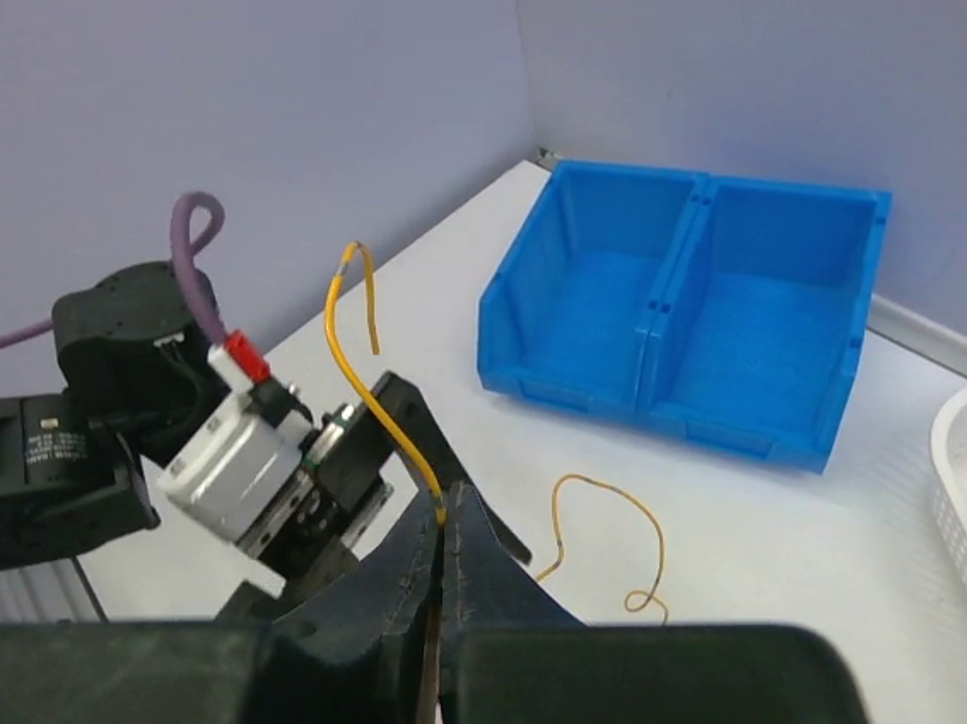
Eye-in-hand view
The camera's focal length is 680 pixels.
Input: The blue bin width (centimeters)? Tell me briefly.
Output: Something like 30.3 cm.
